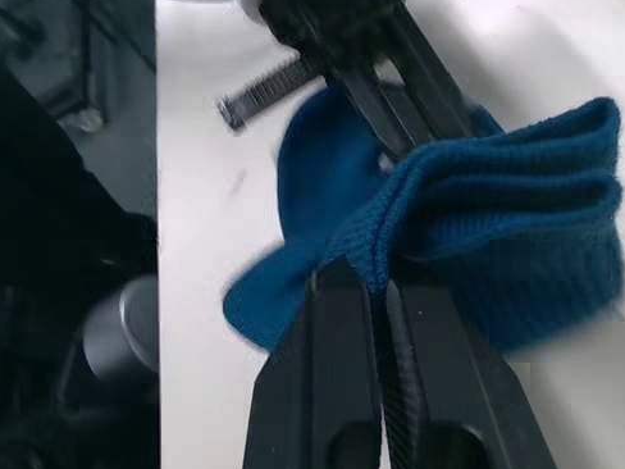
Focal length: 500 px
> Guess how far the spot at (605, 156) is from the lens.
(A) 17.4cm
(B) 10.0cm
(B) 10.0cm
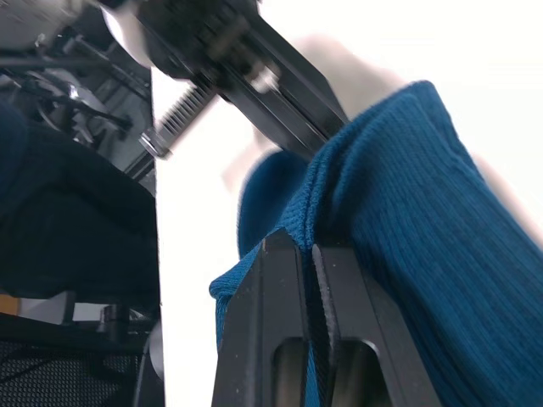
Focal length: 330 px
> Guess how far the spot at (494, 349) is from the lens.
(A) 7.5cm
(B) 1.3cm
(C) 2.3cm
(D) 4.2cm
(A) 7.5cm
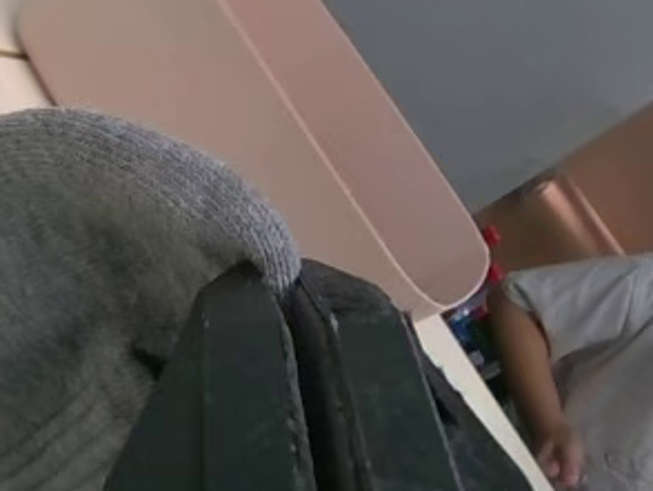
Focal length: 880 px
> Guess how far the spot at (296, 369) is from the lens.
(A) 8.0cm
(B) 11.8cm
(A) 8.0cm
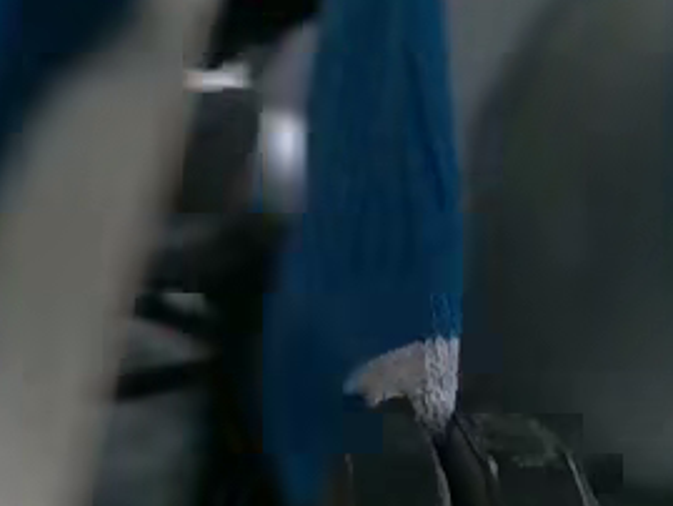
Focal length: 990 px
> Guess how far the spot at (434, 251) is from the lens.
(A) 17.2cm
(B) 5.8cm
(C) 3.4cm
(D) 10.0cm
(D) 10.0cm
